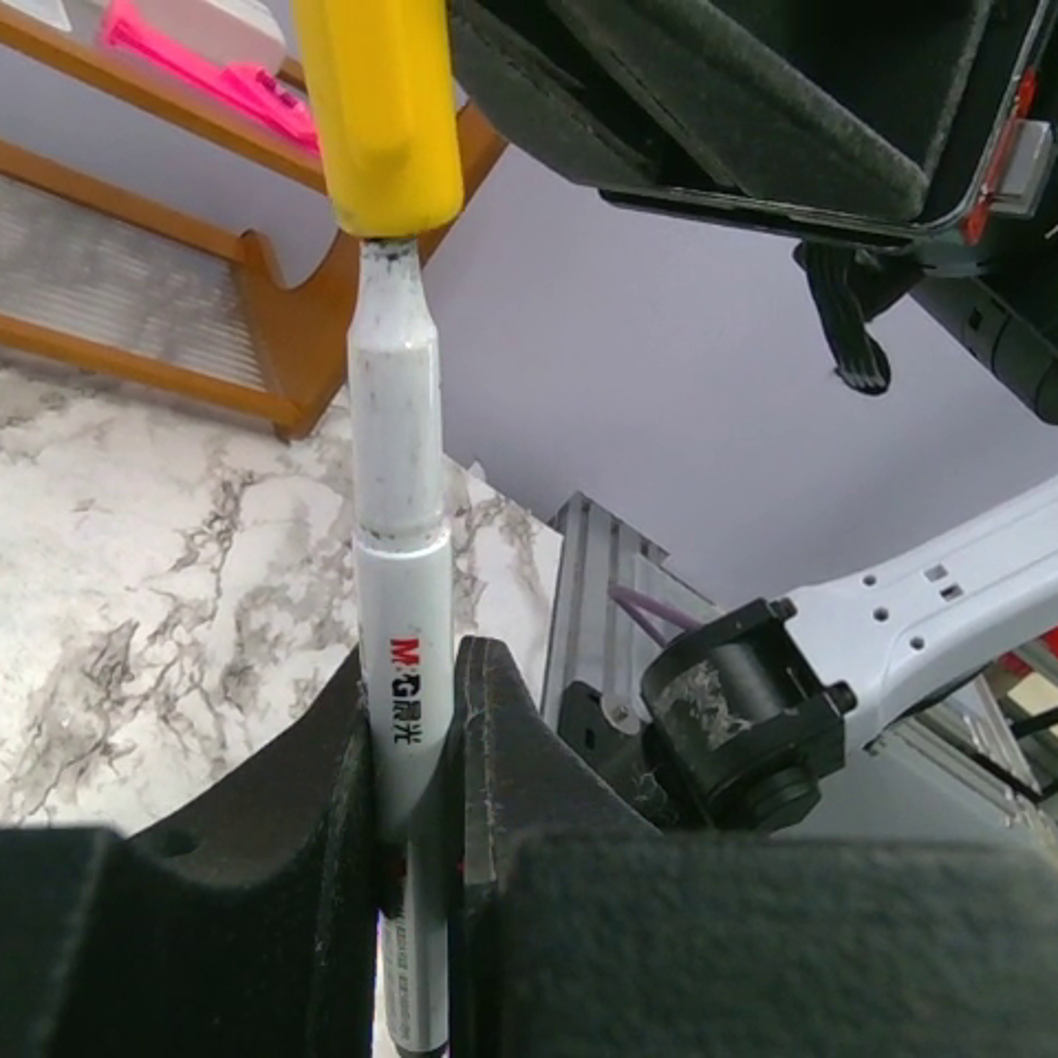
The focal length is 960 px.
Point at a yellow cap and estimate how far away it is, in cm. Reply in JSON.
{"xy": [382, 100], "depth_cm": 6.7}
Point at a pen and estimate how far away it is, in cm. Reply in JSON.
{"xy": [397, 474], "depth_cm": 8.9}
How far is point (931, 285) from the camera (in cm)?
25.0
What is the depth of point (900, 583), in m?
0.411
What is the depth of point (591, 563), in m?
0.695
